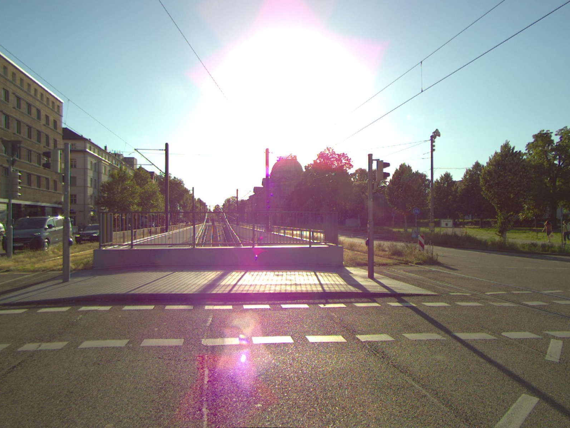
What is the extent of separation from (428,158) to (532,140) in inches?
1173

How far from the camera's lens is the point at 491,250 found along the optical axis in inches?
812

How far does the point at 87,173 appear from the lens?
6864 centimetres

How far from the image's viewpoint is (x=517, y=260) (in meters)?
14.8

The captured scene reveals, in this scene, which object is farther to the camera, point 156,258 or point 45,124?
point 45,124

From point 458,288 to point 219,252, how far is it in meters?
6.95

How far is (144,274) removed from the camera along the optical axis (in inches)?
331

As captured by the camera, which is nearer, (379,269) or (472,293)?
(472,293)

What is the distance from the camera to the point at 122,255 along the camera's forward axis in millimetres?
10893

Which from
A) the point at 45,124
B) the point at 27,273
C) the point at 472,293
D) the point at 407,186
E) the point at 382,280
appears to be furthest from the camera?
the point at 45,124

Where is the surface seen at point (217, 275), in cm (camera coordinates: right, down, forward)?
(-168, 145, 859)

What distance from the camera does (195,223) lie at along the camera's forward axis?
11.7 meters

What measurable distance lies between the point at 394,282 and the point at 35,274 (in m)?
9.34

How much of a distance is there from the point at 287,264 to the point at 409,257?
5.75 meters

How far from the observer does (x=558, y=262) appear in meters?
14.6

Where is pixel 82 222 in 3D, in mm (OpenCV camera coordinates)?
(-33670, 1295, 56583)

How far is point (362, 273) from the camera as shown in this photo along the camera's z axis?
9.88 meters

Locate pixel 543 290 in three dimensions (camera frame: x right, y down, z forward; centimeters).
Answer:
(579, 166, 821)

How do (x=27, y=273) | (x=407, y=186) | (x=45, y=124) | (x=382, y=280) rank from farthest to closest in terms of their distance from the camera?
(x=45, y=124), (x=407, y=186), (x=27, y=273), (x=382, y=280)

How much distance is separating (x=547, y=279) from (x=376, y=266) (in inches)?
174

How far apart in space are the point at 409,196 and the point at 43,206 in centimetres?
5071

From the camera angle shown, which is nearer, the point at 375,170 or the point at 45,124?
the point at 375,170

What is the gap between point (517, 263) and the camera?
1345 cm
